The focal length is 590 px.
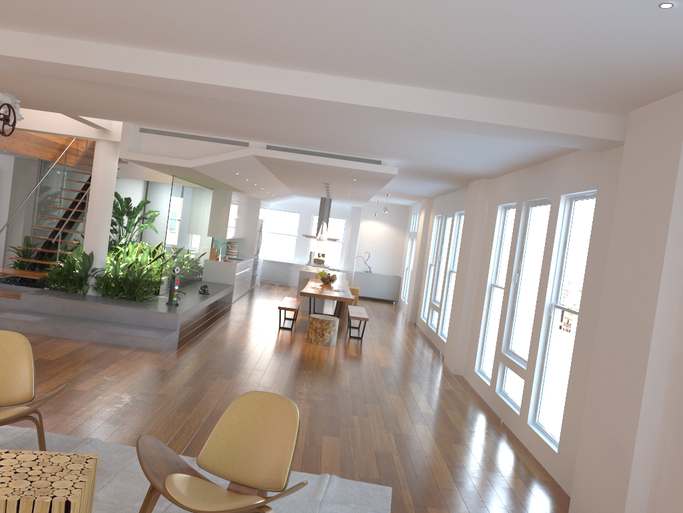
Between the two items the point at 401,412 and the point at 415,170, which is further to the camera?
the point at 415,170

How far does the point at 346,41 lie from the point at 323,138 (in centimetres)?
307

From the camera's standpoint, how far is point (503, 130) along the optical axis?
14.3ft

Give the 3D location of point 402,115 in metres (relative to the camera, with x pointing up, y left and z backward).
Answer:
(1.02, -0.44, -4.31)

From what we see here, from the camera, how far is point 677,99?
346 cm

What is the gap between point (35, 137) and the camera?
938 centimetres

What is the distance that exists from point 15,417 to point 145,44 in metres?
2.50

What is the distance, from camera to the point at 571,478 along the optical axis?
444 centimetres

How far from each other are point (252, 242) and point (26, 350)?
10592mm

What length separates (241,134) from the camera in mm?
6931

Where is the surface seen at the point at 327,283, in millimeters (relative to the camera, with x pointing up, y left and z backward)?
(-518, 262, -11344)

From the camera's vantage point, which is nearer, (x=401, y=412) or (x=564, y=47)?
(x=564, y=47)

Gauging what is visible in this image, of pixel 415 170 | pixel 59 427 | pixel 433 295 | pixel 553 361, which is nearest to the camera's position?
pixel 59 427

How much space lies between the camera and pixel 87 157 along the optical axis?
11.1 metres

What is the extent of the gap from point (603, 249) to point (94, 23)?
382 cm

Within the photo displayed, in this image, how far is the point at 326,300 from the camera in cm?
1487

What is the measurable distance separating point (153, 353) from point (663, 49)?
20.0 ft

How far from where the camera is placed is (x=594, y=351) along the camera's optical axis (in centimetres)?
407

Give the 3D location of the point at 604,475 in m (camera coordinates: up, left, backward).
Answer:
(-1.37, -1.65, -3.71)

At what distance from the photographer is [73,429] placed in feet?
14.5

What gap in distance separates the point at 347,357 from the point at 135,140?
4.02 metres

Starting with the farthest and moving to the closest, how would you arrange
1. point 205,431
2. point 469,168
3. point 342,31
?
point 469,168 → point 205,431 → point 342,31

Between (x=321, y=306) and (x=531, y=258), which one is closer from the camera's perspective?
(x=531, y=258)
